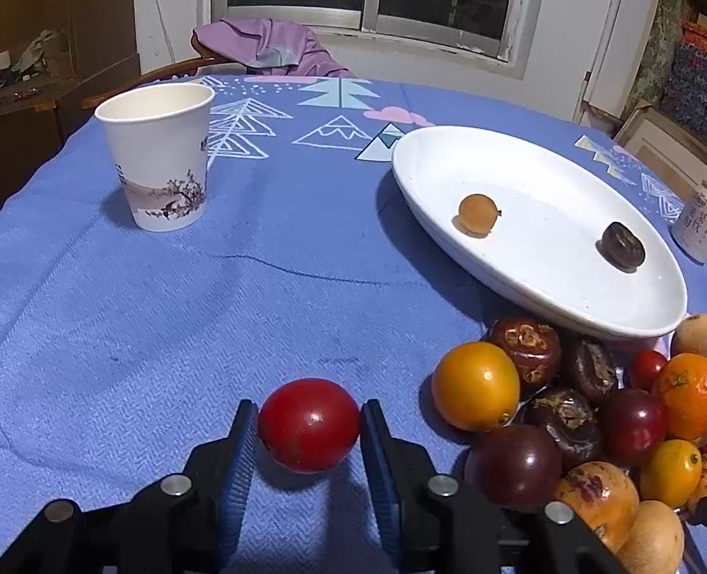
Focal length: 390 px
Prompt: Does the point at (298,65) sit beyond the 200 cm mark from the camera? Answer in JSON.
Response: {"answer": false}

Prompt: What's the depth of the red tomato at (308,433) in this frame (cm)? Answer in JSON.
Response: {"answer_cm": 10.8}

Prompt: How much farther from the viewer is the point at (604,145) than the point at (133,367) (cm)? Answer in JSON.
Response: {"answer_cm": 40.0}

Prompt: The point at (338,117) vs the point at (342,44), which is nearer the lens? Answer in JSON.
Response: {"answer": "point at (338,117)"}

